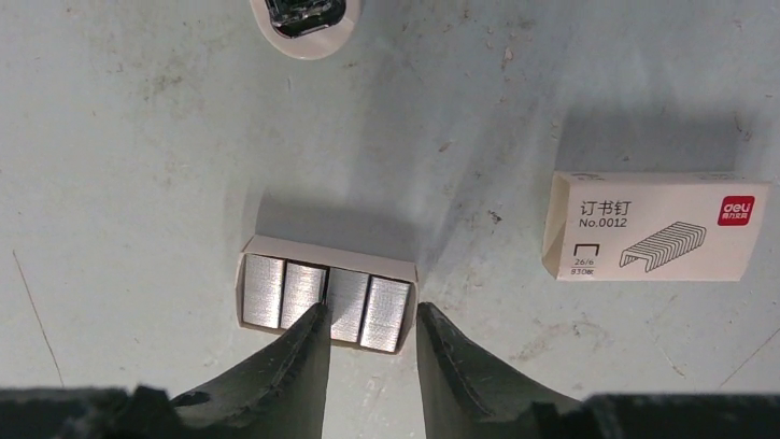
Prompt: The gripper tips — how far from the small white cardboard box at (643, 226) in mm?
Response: 83 mm

